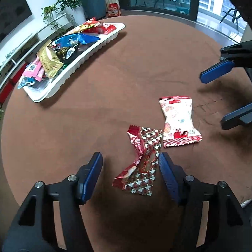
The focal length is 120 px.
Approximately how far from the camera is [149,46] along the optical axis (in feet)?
0.617

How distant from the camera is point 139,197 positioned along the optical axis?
0.107 metres

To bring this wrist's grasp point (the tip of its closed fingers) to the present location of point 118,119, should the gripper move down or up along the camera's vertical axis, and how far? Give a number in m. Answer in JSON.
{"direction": "up", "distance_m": 0.041}

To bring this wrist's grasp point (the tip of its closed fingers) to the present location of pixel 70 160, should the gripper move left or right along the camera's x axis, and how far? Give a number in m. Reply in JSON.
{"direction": "left", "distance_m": 0.072}

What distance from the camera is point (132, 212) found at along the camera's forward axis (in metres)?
0.102

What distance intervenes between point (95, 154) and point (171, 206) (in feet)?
0.309

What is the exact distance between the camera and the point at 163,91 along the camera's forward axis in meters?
0.146

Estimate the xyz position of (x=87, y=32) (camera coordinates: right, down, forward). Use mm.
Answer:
(-95, -223, 212)

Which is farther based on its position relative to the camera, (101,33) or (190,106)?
(101,33)

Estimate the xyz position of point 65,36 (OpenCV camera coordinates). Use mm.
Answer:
(-133, -191, 178)

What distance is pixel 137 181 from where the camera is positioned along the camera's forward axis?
11.0cm

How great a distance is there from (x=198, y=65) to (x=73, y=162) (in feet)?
0.798

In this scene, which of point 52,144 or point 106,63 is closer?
point 52,144

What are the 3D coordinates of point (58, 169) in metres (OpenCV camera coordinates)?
(-0.084, 0.054, 0.127)

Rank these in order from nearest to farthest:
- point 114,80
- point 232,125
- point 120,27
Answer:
point 232,125
point 114,80
point 120,27

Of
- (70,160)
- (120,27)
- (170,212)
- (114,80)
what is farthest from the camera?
(120,27)

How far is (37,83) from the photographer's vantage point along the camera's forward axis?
20.1 centimetres

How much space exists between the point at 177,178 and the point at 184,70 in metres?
0.163

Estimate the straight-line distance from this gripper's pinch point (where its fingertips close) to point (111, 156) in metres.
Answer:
0.021

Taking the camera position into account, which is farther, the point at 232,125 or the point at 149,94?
the point at 149,94

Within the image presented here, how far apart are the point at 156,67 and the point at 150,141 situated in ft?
0.377

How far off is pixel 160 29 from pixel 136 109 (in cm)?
24.4

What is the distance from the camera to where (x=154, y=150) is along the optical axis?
120mm

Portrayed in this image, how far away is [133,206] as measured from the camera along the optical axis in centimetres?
10.4

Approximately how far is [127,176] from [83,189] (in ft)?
0.165

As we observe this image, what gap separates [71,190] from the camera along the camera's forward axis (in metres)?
0.062

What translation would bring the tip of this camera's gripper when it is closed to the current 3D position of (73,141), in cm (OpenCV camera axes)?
(-6.9, -1.4, 0.6)
